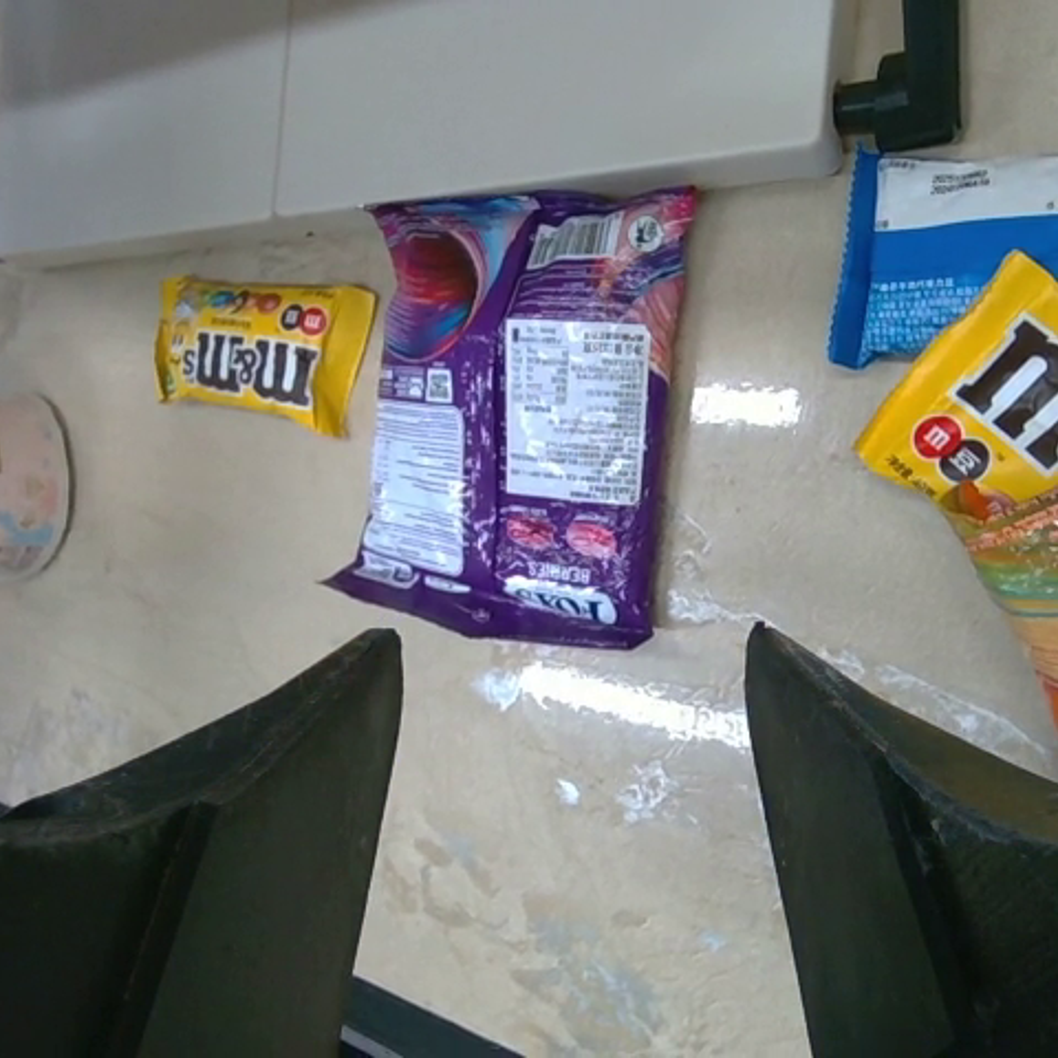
width check, the yellow bag at pixel column 258, row 347 vs 40 millimeters: is it wider
Reply YES or NO. Answer: YES.
When you look at this photo, can you tell me which of the two, the purple bag at pixel column 532, row 314 or the yellow bag at pixel column 258, row 347, is positioned farther away from the camera that took it? Answer: The yellow bag is deeper.
